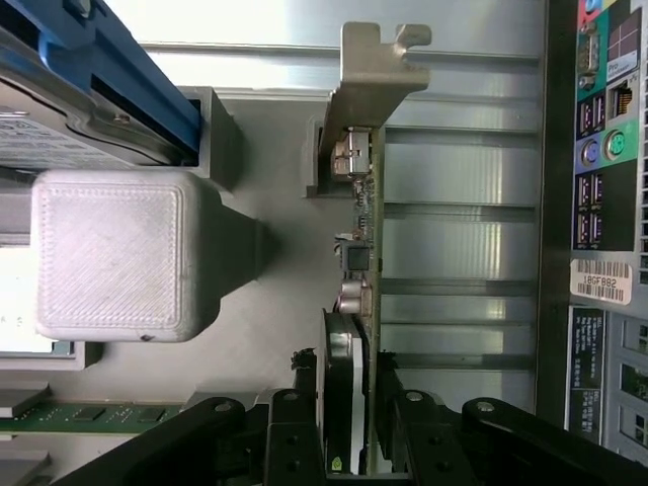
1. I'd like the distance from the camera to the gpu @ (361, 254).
13.7 cm
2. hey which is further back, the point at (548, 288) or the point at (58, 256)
the point at (548, 288)
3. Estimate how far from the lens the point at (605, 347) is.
19.8 cm
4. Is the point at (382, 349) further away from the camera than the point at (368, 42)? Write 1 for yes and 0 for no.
1
